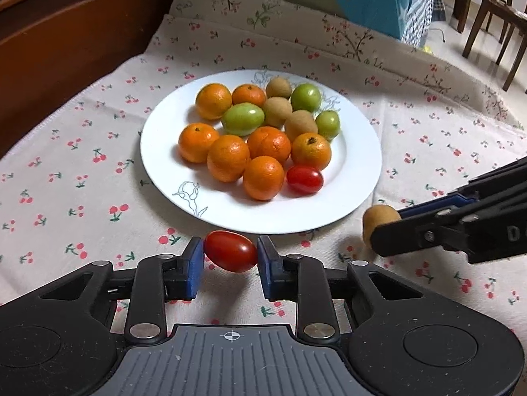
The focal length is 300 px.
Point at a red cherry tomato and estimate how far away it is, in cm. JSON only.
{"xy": [228, 249], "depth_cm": 14.0}
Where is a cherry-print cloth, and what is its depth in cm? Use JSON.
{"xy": [71, 198], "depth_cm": 21.2}
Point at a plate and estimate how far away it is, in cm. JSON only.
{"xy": [352, 172], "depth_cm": 22.0}
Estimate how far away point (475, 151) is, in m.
0.246
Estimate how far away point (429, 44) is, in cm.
132.2
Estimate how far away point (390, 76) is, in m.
0.298
